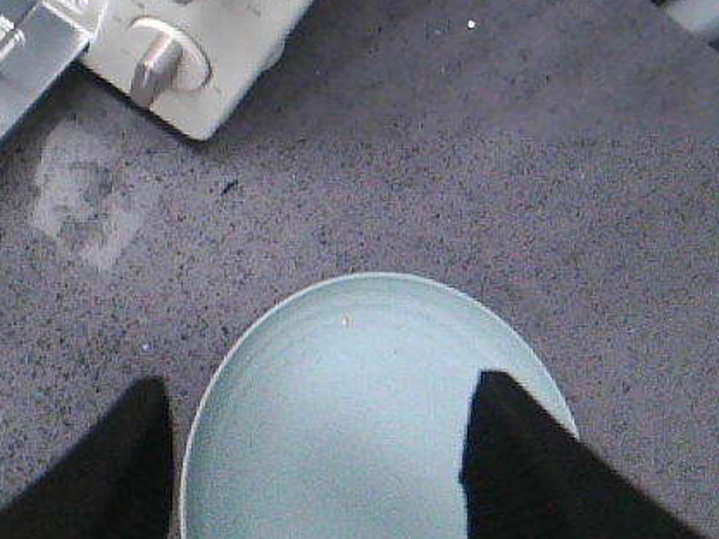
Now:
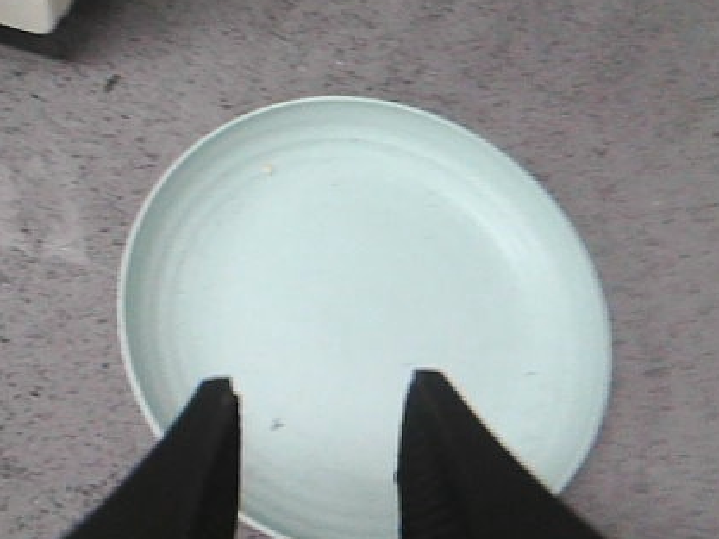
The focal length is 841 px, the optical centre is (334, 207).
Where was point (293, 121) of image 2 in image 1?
[383, 290]
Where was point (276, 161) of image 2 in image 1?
[354, 319]
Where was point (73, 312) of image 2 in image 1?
hidden
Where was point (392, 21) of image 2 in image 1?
[488, 199]
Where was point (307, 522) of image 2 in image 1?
out of view
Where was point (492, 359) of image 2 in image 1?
out of view
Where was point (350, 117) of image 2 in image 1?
[432, 301]
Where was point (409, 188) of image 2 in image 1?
[458, 380]
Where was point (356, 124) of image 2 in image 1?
[434, 308]
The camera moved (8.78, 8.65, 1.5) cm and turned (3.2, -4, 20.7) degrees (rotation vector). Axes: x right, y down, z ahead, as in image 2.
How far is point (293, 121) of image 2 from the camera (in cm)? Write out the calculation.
In image 1: (383, 290)
Lens distortion: small
Without the rotation = (383, 290) rotated by (-3.2, 4, -20.7) degrees = (477, 304)
Parallax in x = 477 - 293 = 184 px
Pixels from centre = 477 - 334 = 143 px
Depth = (focal length * move right - pixels from centre * move ahead) / parallax = (841 * 8.78 - 143 * 1.5) / 184 = (7383.98 - 214.5) / 184 = 7169.48 / 184 = 39.0 cm
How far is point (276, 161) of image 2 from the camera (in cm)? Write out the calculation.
In image 1: (354, 319)
Lens distortion: small
Without the rotation = (354, 319) rotated by (-3.2, 4, -20.7) degrees = (460, 342)
Parallax in x = 460 - 276 = 184 px
Pixels from centre = 460 - 334 = 126 px
Depth = (focal length * move right - pixels from centre * move ahead) / parallax = (841 * 8.78 - 126 * 1.5) / 184 = (7383.98 - 189) / 184 = 7194.98 / 184 = 39.1 cm
